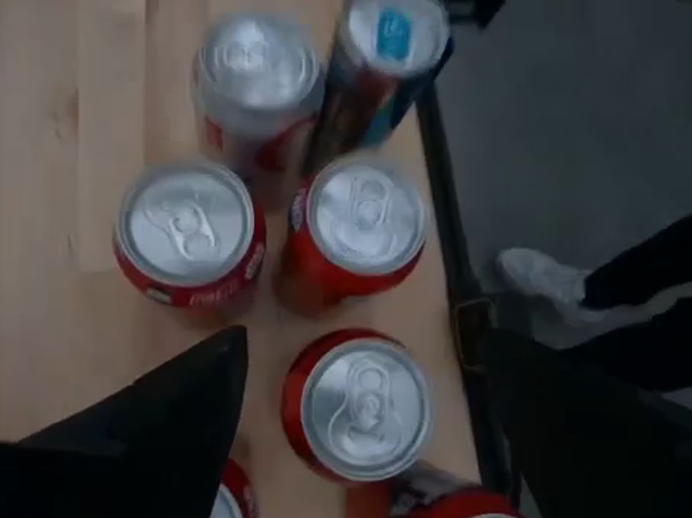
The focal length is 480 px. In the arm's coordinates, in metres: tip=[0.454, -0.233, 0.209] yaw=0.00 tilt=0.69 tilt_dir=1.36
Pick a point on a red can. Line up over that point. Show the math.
Red can: pixel (365, 408)
Spot straight below the gripper: (316, 381)
Offset right in the image ≈ 0.020 m
Offset up in the image ≈ -0.010 m
Image right, in the arm's axes = (cos(yaw), sin(yaw)) = (cos(0.00), sin(0.00)) = (1.000, 0.000)
Image up, in the arm's axes = (-sin(yaw), cos(yaw)) = (0.000, 1.000)
Move = offset right × image right + offset up × image up = 0.020 × (1.000, 0.000) + (-0.010) × (0.000, 1.000) = (0.020, -0.010) m
New position = tip + move = (0.454, -0.233) + (0.020, -0.010) = (0.474, -0.243) m
Length of the move = √(0.020² + (-0.010)²) = 0.022 m
Lined up to begin with (within 0.02 m)? 0.022 ≥ 0.02, so no
